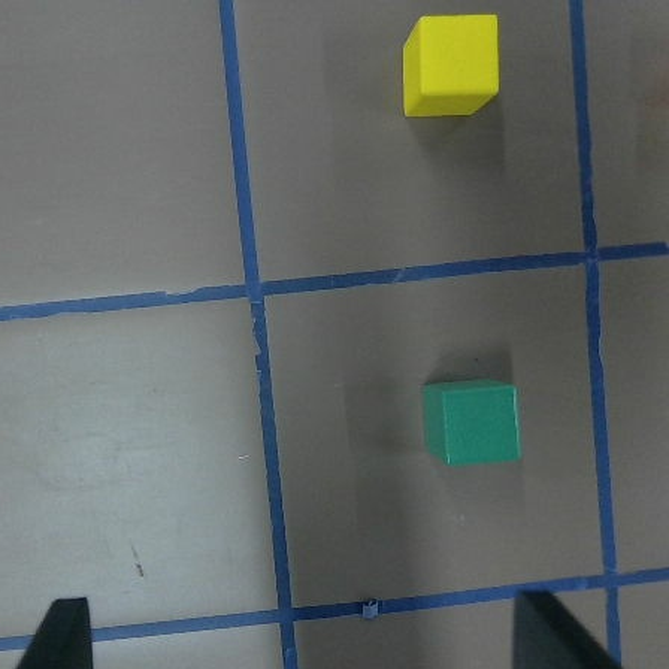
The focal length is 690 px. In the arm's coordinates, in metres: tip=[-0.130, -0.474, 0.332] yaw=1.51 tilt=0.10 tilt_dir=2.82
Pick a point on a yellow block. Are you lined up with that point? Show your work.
Yellow block: at (450, 55)
Going straight down, the gripper lands at: (252, 434)
Error right in the picture ~ 0.127 m
Error up in the picture ~ 0.241 m
Picture right, in the arm's axes = (cos(yaw), sin(yaw)) = (cos(1.51), sin(1.51)) = (0.061, 0.998)
Picture up, in the arm's axes = (-sin(yaw), cos(yaw)) = (-0.998, 0.061)
Move = error right * picture right + error up * picture up = 0.127 * (0.061, 0.998) + 0.241 * (-0.998, 0.061) = (-0.233, 0.141) m
Target = tip + move = (-0.130, -0.474) + (-0.233, 0.141) = (-0.363, -0.333) m
Distance to move = sqrt((-0.233)**2 + 0.141**2) = 0.272 m
Lined up (within 0.02 m)? 0.272 >= 0.02, so no
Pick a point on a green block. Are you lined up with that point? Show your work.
Green block: at (472, 426)
Going straight down, the gripper lands at: (252, 434)
Error right in the picture ~ 0.141 m
Error up in the picture ~ 0.008 m
Picture right, in the arm's axes = (cos(yaw), sin(yaw)) = (cos(1.51), sin(1.51)) = (0.061, 0.998)
Picture up, in the arm's axes = (-sin(yaw), cos(yaw)) = (-0.998, 0.061)
Move = error right * picture right + error up * picture up = 0.141 * (0.061, 0.998) + 0.008 * (-0.998, 0.061) = (0.001, 0.141) m
Target = tip + move = (-0.130, -0.474) + (0.001, 0.141) = (-0.129, -0.333) m
Distance to move = sqrt(0.001**2 + 0.141**2) = 0.141 m
Lined up (within 0.02 m)? 0.141 >= 0.02, so no
